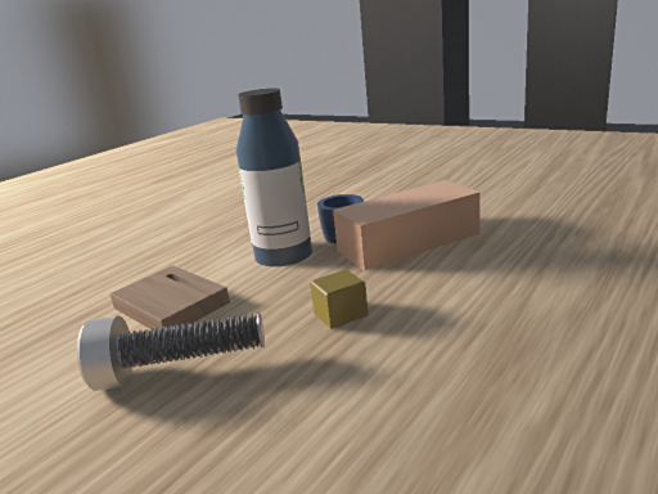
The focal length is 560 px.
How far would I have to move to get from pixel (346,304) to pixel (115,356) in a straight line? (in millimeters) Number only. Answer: 131
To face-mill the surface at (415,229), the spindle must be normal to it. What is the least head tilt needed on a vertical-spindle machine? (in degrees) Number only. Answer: 90
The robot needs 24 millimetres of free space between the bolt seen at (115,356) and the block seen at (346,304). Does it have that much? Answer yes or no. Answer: yes
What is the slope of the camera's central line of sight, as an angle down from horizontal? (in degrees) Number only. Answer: 23
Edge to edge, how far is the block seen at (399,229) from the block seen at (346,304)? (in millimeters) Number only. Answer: 45
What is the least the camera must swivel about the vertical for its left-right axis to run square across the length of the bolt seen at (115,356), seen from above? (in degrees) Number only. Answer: 86
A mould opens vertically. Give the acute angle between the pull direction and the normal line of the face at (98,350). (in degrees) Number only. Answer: 53
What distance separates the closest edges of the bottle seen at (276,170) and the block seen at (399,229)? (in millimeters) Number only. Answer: 20
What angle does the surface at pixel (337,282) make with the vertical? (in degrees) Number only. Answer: 89
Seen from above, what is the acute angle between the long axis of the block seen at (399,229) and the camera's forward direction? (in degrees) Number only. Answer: 67
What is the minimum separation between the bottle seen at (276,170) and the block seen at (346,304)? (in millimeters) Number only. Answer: 77
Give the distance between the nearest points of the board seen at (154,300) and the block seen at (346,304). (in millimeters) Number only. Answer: 64
